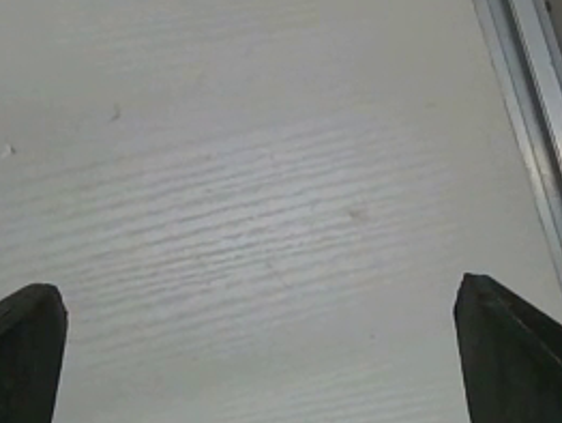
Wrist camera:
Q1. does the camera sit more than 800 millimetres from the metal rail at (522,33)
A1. no

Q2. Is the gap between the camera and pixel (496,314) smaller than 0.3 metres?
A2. yes

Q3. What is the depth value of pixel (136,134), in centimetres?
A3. Roughly 30 centimetres from the viewpoint.

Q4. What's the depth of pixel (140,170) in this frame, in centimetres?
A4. About 29 centimetres from the camera.

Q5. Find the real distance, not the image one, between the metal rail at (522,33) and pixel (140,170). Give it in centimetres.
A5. About 16 centimetres, straight-line.

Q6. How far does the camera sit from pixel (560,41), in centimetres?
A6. Looks like 35 centimetres.

